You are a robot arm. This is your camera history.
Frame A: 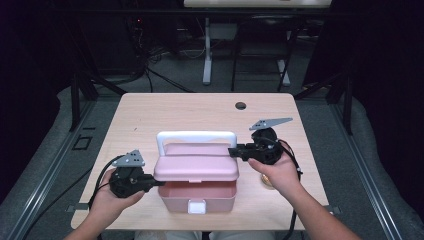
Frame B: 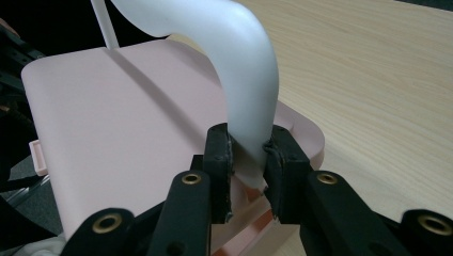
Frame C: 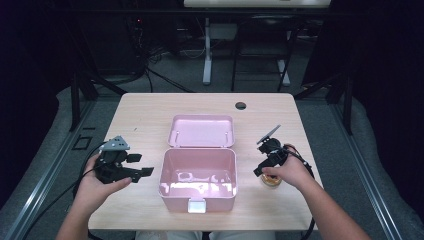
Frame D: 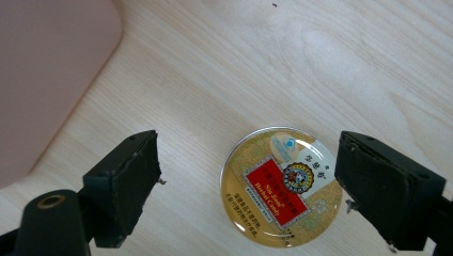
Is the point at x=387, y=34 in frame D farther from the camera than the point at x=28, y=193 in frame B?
nope
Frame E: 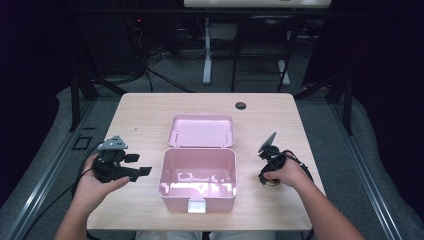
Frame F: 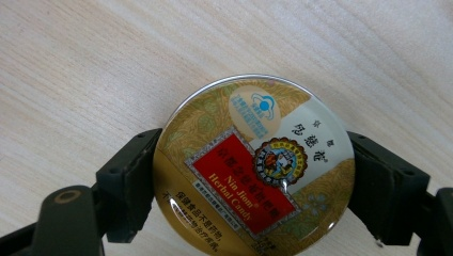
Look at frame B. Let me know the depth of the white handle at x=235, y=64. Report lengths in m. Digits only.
0.076
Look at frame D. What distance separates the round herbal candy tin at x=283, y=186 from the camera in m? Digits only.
0.133
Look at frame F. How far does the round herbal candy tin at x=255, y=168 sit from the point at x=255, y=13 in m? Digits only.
0.059
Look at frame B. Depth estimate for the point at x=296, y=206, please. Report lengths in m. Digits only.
0.078
